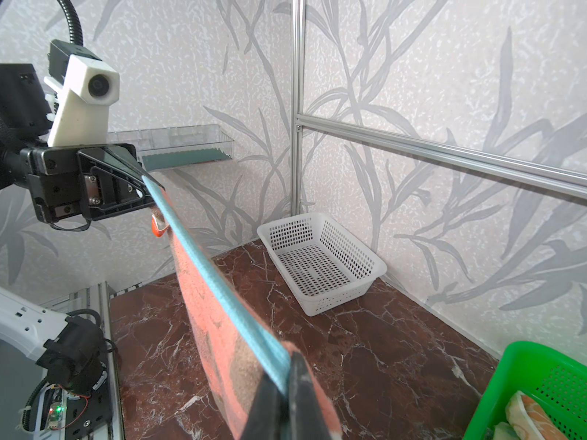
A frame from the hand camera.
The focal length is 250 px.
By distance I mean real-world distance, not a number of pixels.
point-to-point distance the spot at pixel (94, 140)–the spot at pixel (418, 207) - 27 in.
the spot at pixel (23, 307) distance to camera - 16 in.
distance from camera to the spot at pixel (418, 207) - 26 in.
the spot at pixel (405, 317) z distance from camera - 26 in.
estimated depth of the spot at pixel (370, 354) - 23 in.
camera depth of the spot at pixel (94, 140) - 10 in.
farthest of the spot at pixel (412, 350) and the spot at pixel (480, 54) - The spot at pixel (412, 350).
